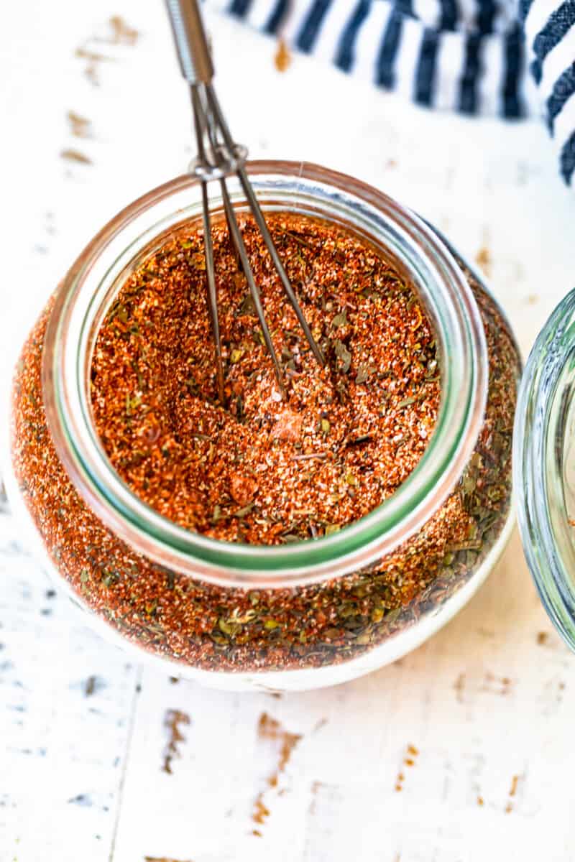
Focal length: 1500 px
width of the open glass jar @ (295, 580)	8.6 centimeters
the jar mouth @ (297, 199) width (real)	7.0 centimeters
